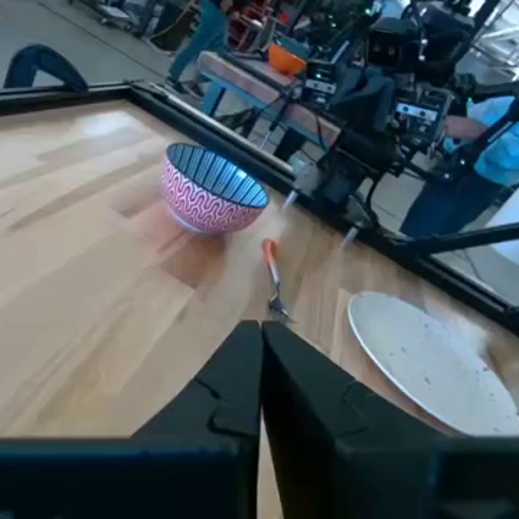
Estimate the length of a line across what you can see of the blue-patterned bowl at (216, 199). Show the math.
True size ≈ 10.3 cm
Edges: (163, 171), (256, 218)
Apparent size = √((256 − 163)² + (218 − 171)²) = 104 px
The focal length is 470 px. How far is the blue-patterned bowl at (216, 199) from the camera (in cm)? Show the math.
Distance = focal length × true size / apparent size = 470 × 10.3 / 104 = 46.5 cm
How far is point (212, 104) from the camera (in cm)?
176.4
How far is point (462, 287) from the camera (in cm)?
72.8
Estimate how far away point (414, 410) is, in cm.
41.2
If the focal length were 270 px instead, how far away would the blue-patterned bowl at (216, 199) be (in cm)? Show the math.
Distance = focal length × true size / apparent size = 270 × 10.3 / 104 = 26.7 cm
